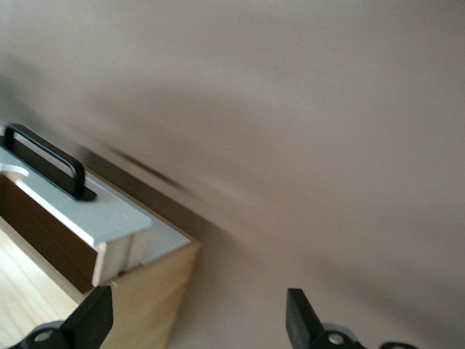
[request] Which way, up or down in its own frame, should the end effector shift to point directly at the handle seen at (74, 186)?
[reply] up
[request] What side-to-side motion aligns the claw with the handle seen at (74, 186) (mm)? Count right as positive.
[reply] -157
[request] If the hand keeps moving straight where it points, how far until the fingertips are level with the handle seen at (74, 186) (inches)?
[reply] 7.2
